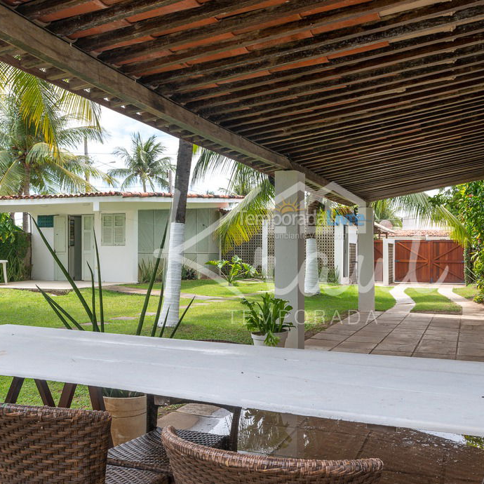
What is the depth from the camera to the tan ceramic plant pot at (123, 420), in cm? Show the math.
Opposite edges: (116, 389), (116, 446)
Actual span parallel to the image plane ≈ 31.5 cm
Span in pixels = 446 − 389 = 57 px
Focal length ≈ 470 px
Depth = focal length × actual span ÷ span in pixels = 470 × 31.5 ÷ 57 = 259.7 cm
